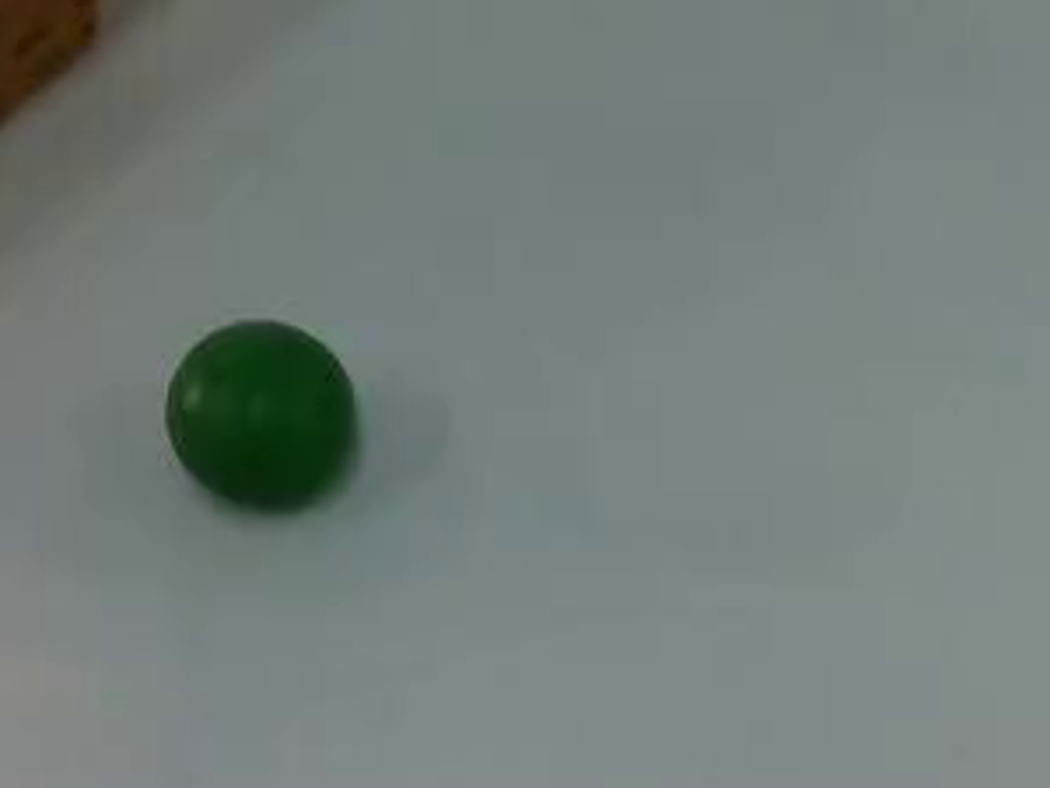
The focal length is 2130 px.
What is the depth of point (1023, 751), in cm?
46.4
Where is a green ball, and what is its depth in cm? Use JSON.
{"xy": [260, 415], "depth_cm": 49.0}
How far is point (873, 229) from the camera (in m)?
0.570
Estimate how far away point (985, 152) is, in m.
0.587
